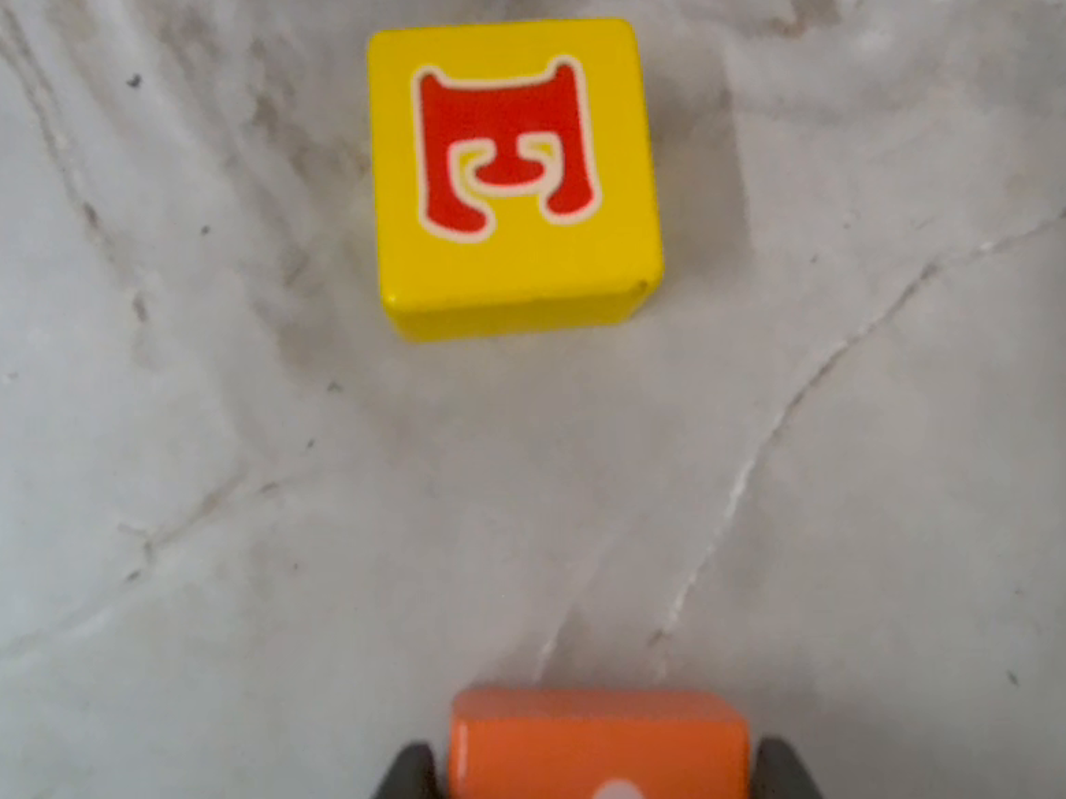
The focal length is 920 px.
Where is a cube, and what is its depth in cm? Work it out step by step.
Location: (511, 133)
Opposite edges: (373, 189), (651, 164)
Size in pixels = sqrt((651 - 373)^2 + (189 - 164)^2) = 279 px
Physical size: about 2.8 cm
Distance from the camera = focal length * physical size / size in pixels = 920 * 2.8 / 279 = 9.2 cm
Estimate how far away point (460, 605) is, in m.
0.102
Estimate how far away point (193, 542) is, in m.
0.100
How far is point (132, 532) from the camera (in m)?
0.100
